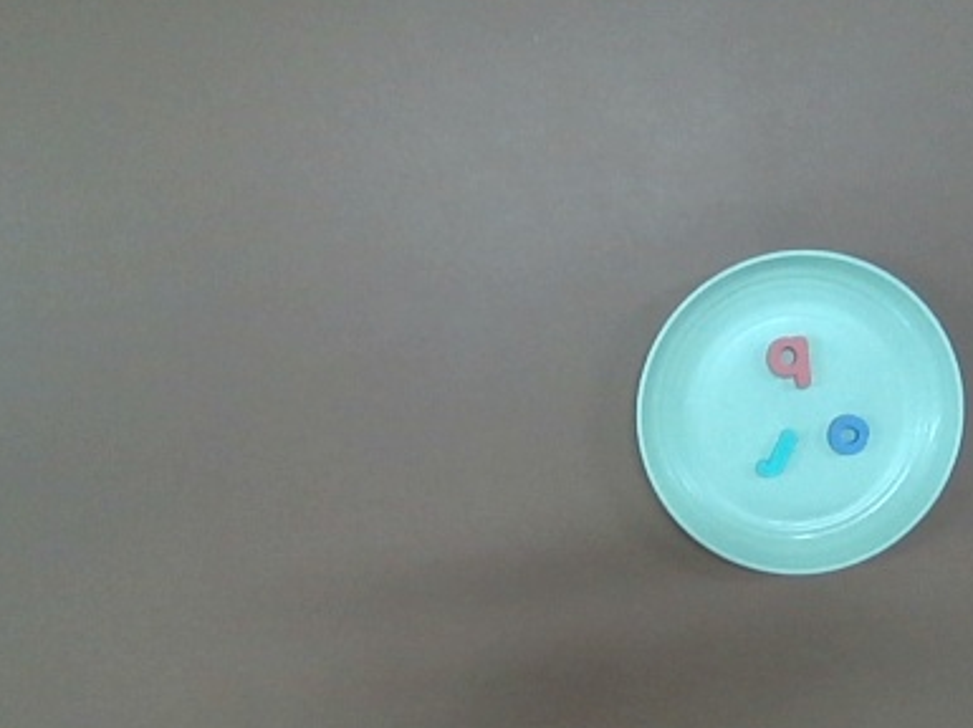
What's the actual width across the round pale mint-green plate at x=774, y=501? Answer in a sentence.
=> I'd estimate 0.196m.
